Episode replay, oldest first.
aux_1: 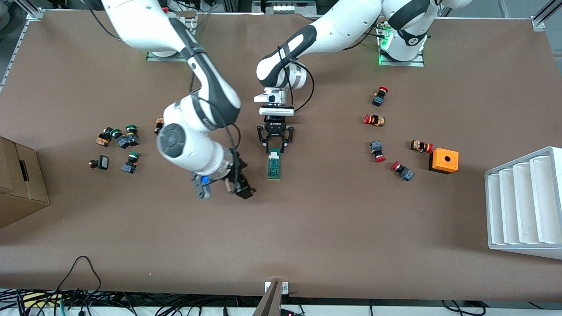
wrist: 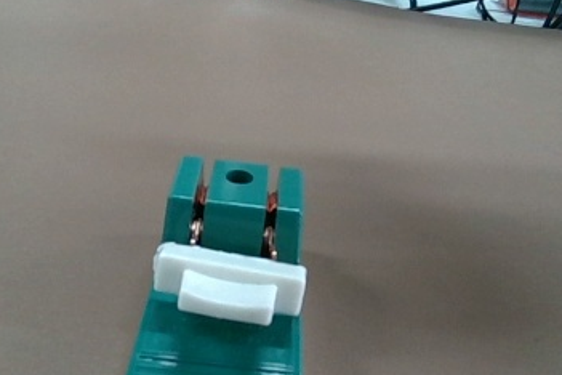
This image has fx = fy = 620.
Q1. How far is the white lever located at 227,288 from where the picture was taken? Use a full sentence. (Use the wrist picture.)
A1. The estimated depth of the white lever located at 227,288 from the camera is 14.6 cm.

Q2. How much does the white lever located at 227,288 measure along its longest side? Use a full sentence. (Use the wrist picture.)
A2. Taking its longest dimension, the white lever located at 227,288 measures about 3.6 cm.

